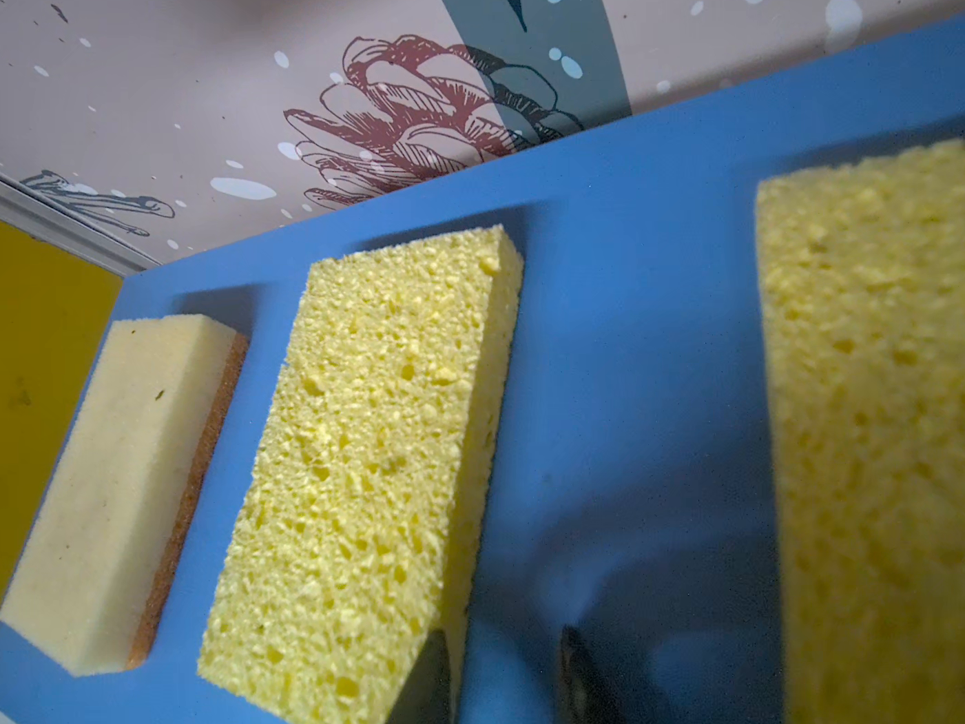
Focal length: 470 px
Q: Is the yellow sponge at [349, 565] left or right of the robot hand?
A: left
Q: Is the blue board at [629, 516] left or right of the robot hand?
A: right
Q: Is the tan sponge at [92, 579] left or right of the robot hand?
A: left
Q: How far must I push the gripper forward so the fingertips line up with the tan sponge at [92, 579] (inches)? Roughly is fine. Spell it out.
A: two inches
